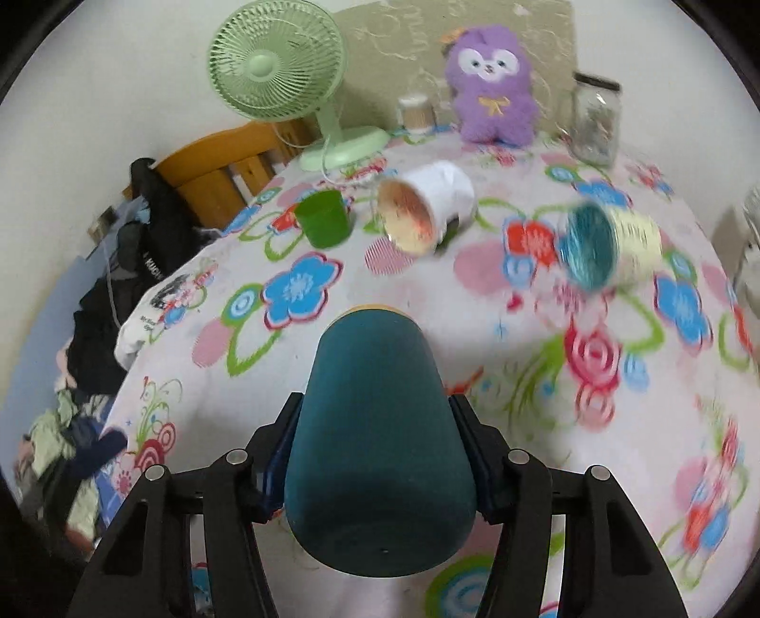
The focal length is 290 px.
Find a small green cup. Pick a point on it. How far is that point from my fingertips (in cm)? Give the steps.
Where the fingertips would meet: at (380, 406), depth ≈ 12.9 cm
Small green cup: at (320, 215), depth ≈ 26.4 cm
Forward = object depth − fingertip depth = 26.4 − 12.9 = 13.5 cm
Right of the fingertips ≈ -5.6 cm
Down from the fingertips ≈ -14.2 cm
Distance = √(forward² + right² + down²) = √(13.5² + (-5.6)² + (-14.2)²) = 20.4 cm
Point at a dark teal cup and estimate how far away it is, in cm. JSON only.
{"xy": [381, 486], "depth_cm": 5.5}
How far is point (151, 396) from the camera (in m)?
0.242
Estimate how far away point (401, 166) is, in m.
0.376
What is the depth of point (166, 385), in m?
0.245
